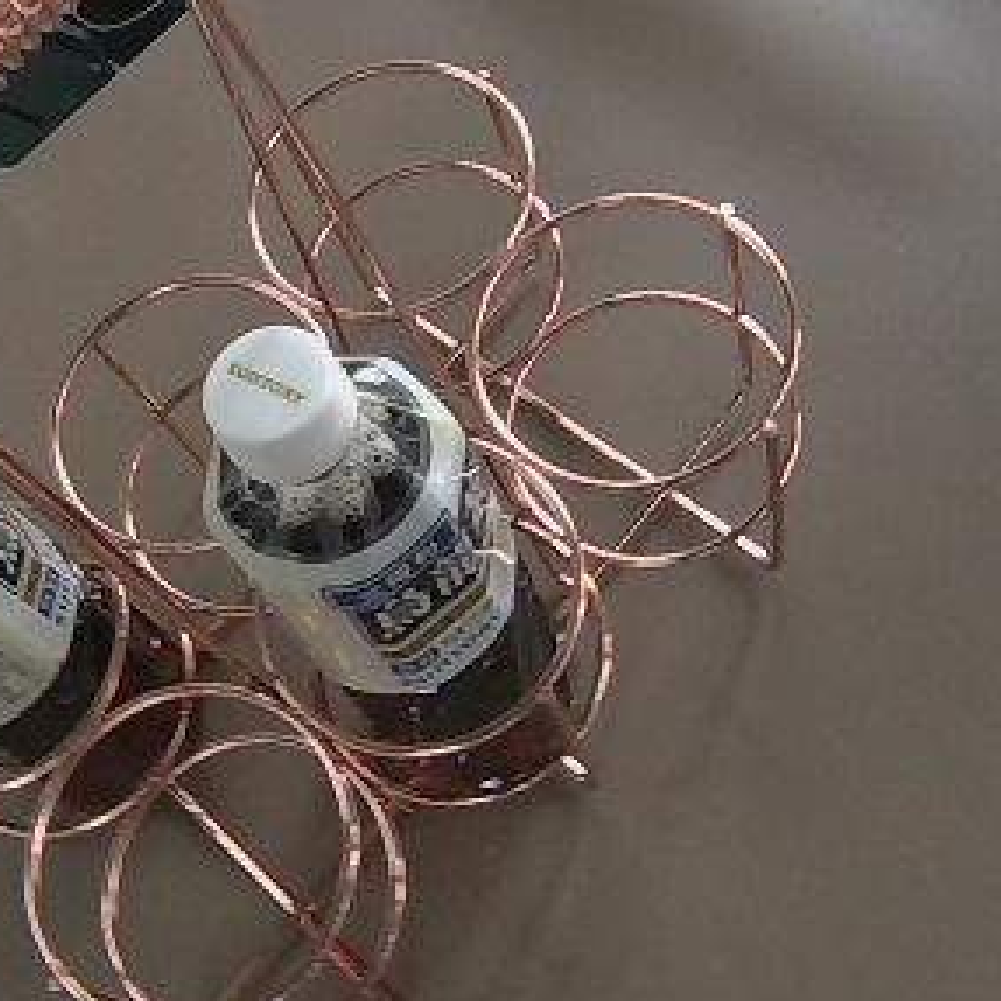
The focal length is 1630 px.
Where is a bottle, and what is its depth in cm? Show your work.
Location: (348, 495)
Endpoints: (271, 605), (470, 450)
Apparent size = sqrt((470 - 271)^2 + (605 - 450)^2) = 252 px
Actual size ≈ 5.7 cm
Distance = focal length * actual size / apparent size = 1630 * 5.7 / 252 = 36.9 cm
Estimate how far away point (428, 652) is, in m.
0.391
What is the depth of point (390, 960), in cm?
49.2
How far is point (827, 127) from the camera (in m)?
0.567
